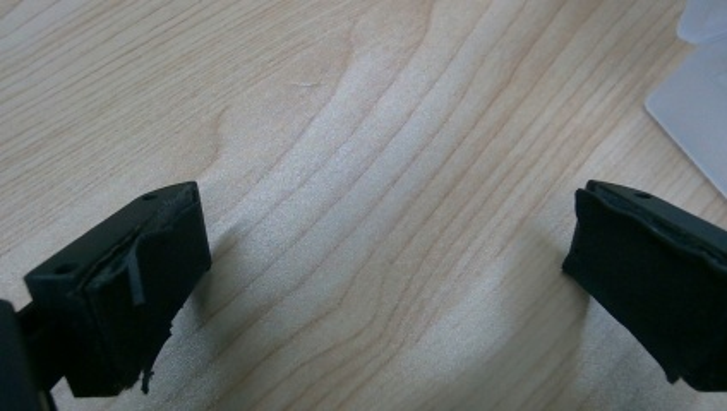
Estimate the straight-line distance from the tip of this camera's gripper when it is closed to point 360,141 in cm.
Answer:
1.5

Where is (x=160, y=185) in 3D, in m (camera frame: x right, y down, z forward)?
(-0.056, -0.006, 0.103)

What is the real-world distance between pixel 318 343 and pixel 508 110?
8.7cm

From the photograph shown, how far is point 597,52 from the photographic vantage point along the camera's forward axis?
0.123 m

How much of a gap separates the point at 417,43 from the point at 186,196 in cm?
8.8

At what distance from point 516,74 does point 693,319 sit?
84mm

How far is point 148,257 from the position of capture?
64 mm

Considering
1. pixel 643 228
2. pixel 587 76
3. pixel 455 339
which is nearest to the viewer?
pixel 643 228

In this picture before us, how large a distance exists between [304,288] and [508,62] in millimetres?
96

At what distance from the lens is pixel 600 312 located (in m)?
0.091

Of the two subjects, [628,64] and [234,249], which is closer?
[234,249]

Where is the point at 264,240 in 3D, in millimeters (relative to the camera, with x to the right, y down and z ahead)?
(-26, 9, 97)

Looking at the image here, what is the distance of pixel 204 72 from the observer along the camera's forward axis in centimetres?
11.8

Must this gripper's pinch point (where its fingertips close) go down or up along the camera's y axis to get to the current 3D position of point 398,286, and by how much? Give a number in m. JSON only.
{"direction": "down", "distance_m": 0.025}

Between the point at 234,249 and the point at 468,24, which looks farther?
the point at 468,24

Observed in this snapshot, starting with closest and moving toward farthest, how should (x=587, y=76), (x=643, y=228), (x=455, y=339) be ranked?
1. (x=643, y=228)
2. (x=455, y=339)
3. (x=587, y=76)

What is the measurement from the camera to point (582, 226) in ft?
0.264

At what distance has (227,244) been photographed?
0.097 metres

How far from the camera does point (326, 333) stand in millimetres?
89

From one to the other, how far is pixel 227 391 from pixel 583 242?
86 mm

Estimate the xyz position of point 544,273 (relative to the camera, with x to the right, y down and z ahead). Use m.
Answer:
(0.046, 0.017, 0.095)

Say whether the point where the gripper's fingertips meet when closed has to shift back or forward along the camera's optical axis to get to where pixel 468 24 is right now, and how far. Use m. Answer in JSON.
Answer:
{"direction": "forward", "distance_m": 0.019}

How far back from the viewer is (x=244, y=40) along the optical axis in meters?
0.123

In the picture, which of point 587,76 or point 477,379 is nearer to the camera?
point 477,379

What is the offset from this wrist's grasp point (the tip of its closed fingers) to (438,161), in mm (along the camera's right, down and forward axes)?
(17, -8, -1)

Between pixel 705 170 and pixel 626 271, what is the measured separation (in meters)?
0.063

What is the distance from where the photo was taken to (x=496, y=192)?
0.339ft
